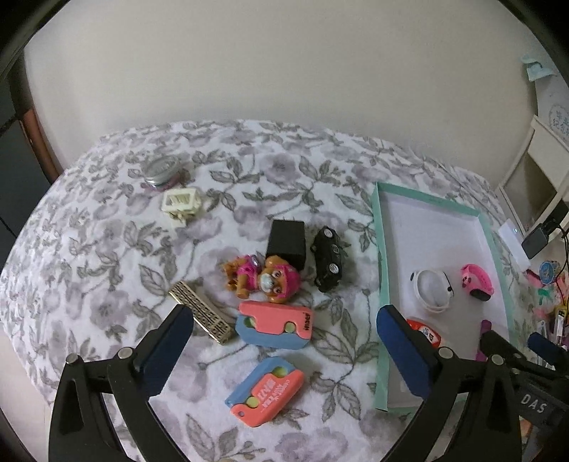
the cream toy cage at [181, 203] to the point at [261, 216] straight line: 0.111 metres
the gold comb-like bar at [203, 313] distance from the black box at [287, 243]: 0.111 metres
farther from camera (the round tin at [162, 171] vs the black box at [287, 243]): The round tin
depth reading for the cream toy cage at [181, 203]: 0.270 metres
sensor-to-black toy car at [329, 259] distance: 0.217 metres
nearer item, the gold comb-like bar at [203, 313] vs the point at [276, 247]: The gold comb-like bar at [203, 313]
the point at [419, 124] depth value: 0.377 metres
